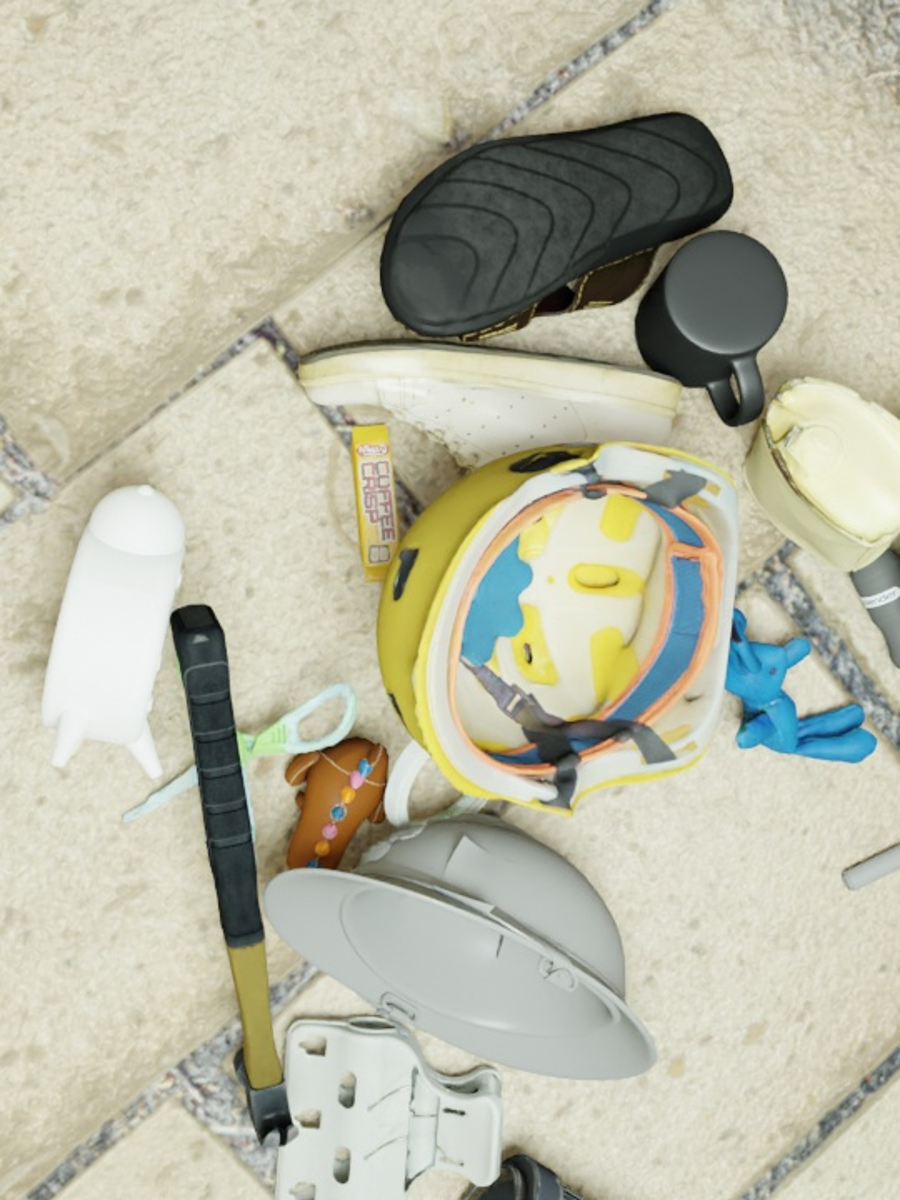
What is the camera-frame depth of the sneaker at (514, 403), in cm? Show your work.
Opposite edges: (297, 382), (674, 425)
Physical span across the view ≈ 23.5 cm
Span in pixels = √((674 - 297)² + (425 - 382)²) = 379 px
Focal length ≈ 1530 px
Distance = focal length × physical span / span in pixels = 1530 × 23.5 / 379 = 94.9 cm
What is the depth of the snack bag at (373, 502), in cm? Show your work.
Opposite edges: (367, 425), (381, 582)
Physical span across the view ≈ 10.0 cm
Span in pixels = √((381 - 367)² + (582 - 425)²) = 158 px
Distance = focal length × physical span / span in pixels = 1530 × 10.0 / 158 = 96.8 cm
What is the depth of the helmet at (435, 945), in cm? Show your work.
Opposite edges: (276, 876), (653, 1064)
Physical span across the view ≈ 25.9 cm
Span in pixels = √((653 - 276)² + (1064 - 876)²) = 421 px
Distance = focal length × physical span / span in pixels = 1530 × 25.9 / 421 = 94.1 cm
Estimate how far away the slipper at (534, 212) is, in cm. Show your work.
Opposite edges: (380, 267), (732, 180)
Physical span across the view ≈ 22.5 cm
Span in pixels = √((732 - 380)² + (267 - 180)²) = 363 px
Distance = focal length × physical span / span in pixels = 1530 × 22.5 / 363 = 94.8 cm
